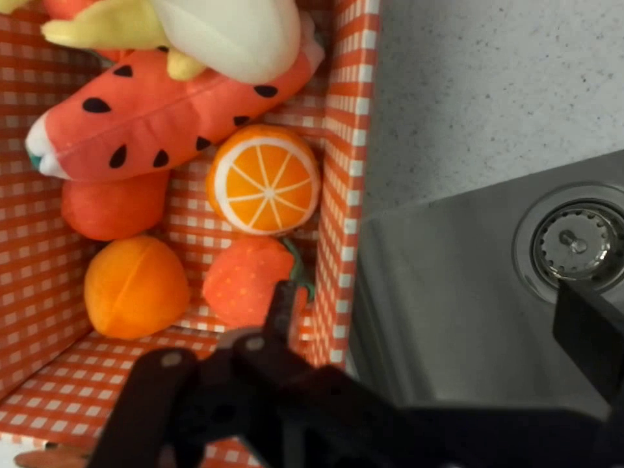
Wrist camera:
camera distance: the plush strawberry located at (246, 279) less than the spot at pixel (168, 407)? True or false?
false

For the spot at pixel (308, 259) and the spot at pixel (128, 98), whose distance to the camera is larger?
spot at pixel (308, 259)

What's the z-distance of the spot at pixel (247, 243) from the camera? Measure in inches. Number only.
9.5

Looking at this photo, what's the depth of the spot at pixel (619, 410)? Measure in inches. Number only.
3.3

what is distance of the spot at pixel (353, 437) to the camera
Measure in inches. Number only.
3.1

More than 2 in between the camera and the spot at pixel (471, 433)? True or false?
true

